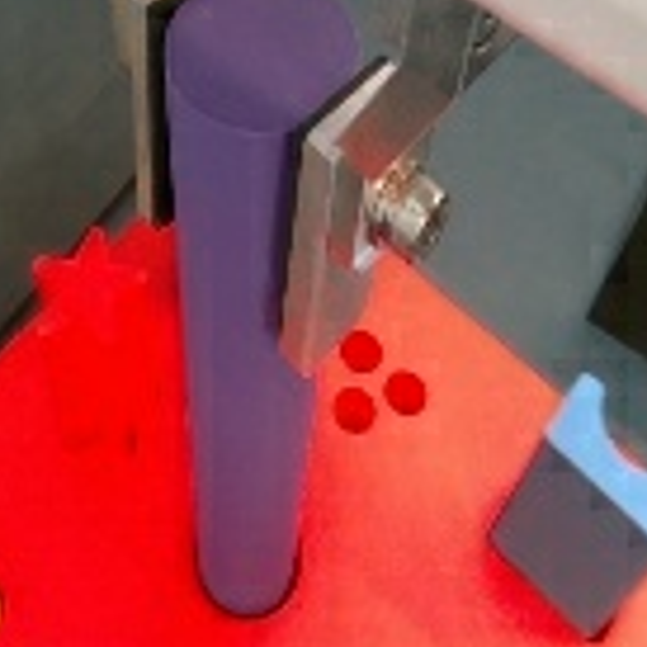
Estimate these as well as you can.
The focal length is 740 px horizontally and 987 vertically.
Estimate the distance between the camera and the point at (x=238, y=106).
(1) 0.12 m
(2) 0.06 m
(1)
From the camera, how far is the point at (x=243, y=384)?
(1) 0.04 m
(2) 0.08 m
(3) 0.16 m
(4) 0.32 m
(3)
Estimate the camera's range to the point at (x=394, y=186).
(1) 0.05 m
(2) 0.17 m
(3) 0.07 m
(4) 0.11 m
(4)
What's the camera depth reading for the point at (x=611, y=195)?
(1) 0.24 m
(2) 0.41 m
(2)
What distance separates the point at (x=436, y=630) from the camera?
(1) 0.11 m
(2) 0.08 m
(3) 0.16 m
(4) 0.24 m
(4)
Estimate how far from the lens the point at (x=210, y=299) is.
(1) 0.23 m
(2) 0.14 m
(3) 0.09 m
(2)
